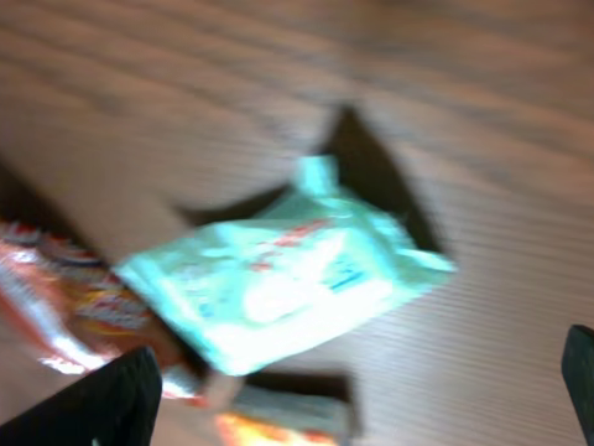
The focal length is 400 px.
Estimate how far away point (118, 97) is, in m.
0.175
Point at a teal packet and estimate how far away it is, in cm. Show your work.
Position in the image: (266, 284)
Edge pixels: (256, 217), (325, 339)
Size in pixels = √((325 - 256)² + (339 - 217)²) = 140 px
True size ≈ 6.3 cm
Depth = focal length · true size / size in pixels = 400 · 6.3 / 140 = 18.0 cm
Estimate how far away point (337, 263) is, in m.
0.163
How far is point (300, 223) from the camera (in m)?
0.162
